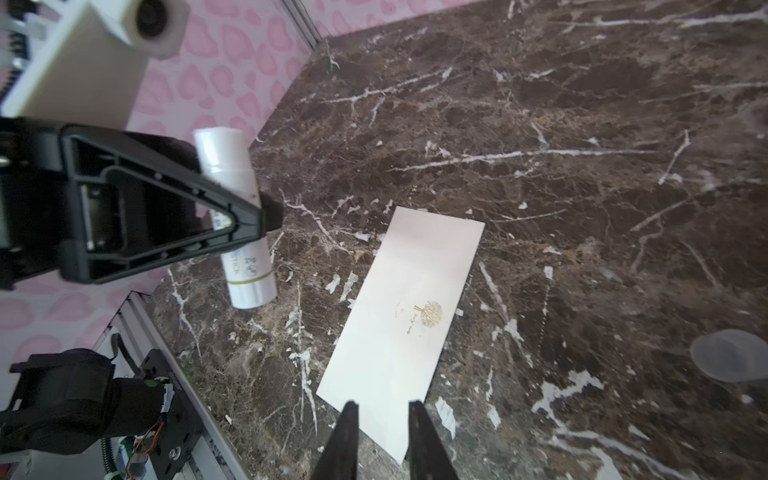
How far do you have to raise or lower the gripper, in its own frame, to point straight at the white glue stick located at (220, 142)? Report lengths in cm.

up by 6.8

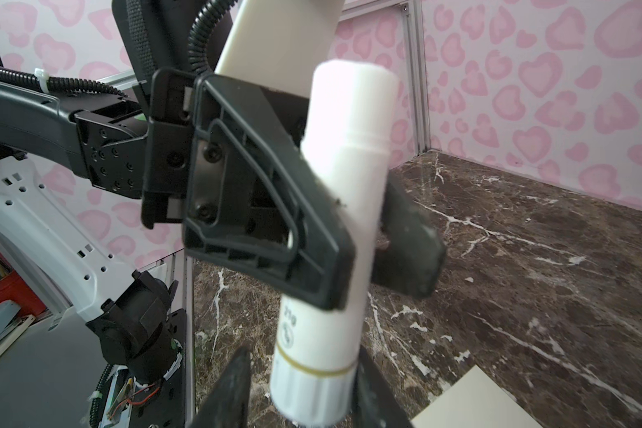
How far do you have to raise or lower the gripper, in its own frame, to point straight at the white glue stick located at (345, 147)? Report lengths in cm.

up by 6.4

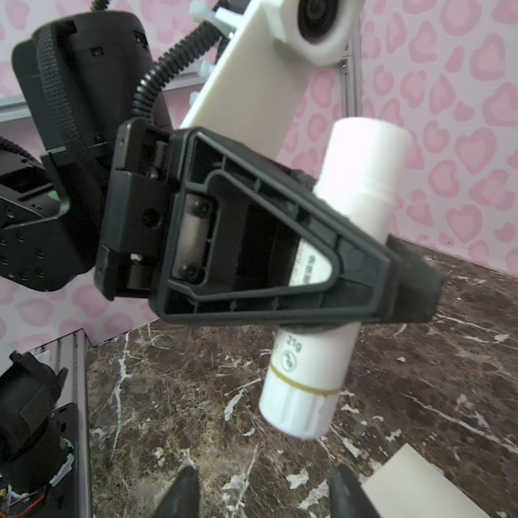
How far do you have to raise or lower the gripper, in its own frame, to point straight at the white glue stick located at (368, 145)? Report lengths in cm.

up by 7.7

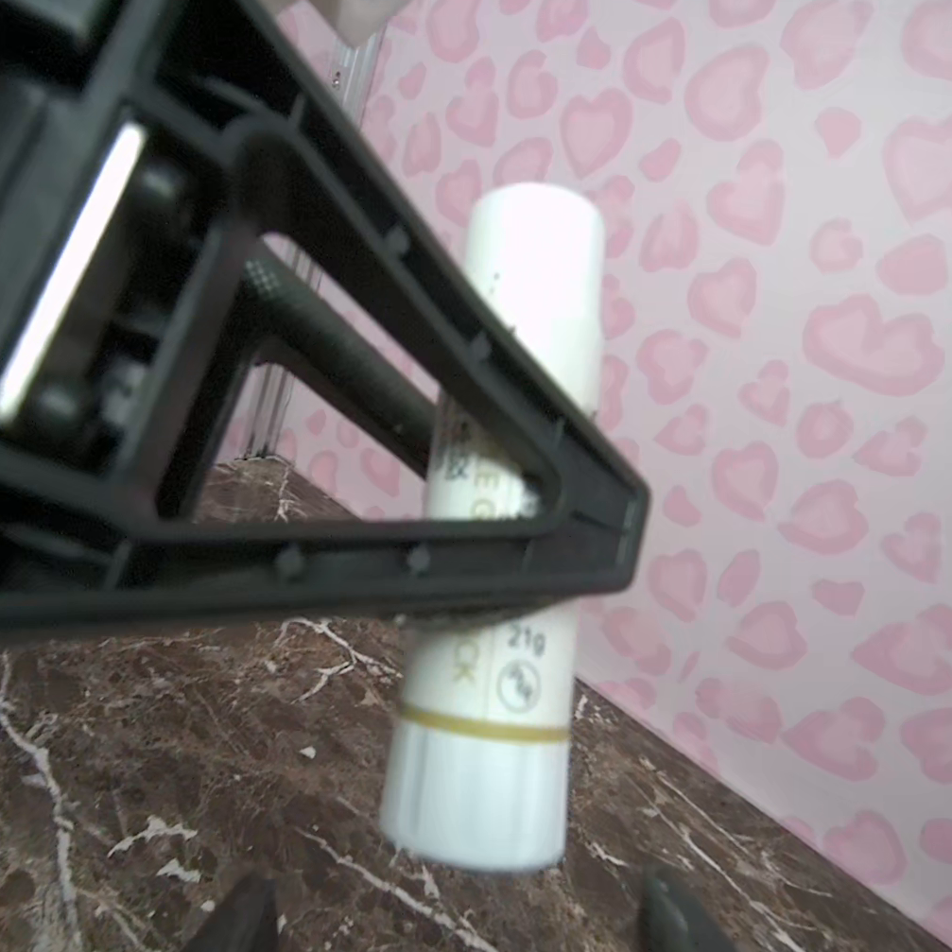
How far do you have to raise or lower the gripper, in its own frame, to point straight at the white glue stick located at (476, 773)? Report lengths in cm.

up by 2.3

